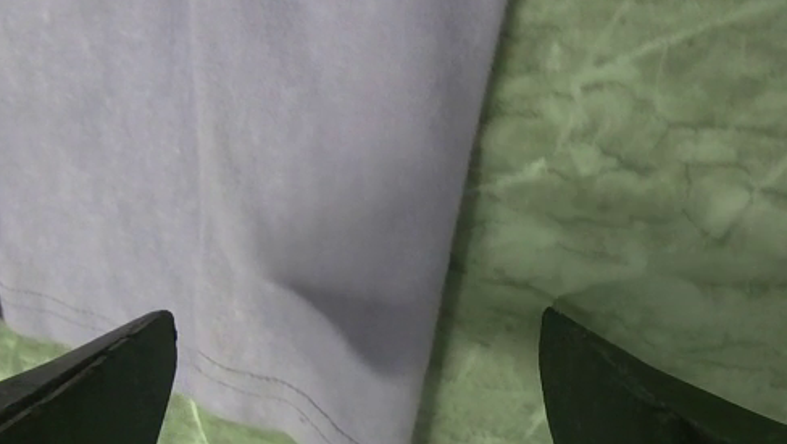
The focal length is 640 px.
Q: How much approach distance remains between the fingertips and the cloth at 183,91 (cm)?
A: 4.7
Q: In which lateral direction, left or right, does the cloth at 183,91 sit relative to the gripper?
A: left
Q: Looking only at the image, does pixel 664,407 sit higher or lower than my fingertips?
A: lower
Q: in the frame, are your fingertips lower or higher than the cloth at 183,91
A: lower
